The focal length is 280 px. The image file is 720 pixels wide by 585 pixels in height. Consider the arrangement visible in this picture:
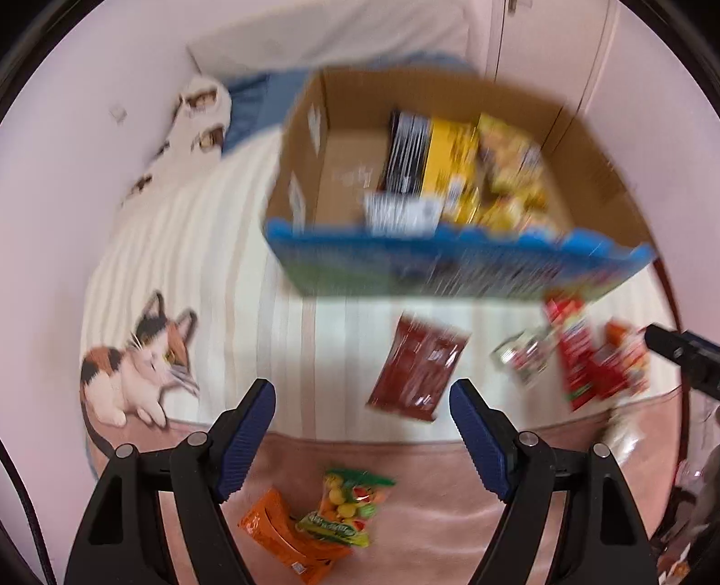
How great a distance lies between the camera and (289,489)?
21.0cm

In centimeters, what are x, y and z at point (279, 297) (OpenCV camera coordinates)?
(-7.5, 0.4, 25.2)

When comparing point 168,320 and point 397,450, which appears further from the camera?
point 168,320

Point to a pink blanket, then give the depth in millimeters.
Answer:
(432, 511), 195 millimeters

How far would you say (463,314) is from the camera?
23.9 cm

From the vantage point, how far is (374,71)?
247mm

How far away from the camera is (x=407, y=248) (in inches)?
6.14

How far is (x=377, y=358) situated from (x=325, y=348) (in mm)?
46

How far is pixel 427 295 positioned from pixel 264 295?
5.87 inches

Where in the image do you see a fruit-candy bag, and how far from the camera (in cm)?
(347, 502), 19.5 cm

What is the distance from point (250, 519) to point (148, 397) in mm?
172

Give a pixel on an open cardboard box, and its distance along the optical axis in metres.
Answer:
(313, 134), 0.259 metres

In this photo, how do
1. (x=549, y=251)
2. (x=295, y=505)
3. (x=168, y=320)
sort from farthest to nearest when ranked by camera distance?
(x=168, y=320) > (x=295, y=505) > (x=549, y=251)

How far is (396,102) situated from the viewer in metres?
0.285

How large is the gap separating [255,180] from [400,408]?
12.07 inches

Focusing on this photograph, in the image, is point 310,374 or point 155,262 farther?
point 155,262

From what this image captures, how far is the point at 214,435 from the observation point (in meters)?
0.071

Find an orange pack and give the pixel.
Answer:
(278, 538)

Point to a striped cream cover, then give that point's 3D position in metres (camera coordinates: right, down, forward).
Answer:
[214,252], at (-0.160, -0.045, 0.276)

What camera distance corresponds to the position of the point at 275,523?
0.626 feet

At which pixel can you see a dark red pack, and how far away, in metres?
(418, 369), 0.228 metres

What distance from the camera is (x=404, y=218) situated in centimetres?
23.2

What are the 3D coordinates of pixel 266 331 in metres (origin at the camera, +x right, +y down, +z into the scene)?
(-0.085, 0.036, 0.244)
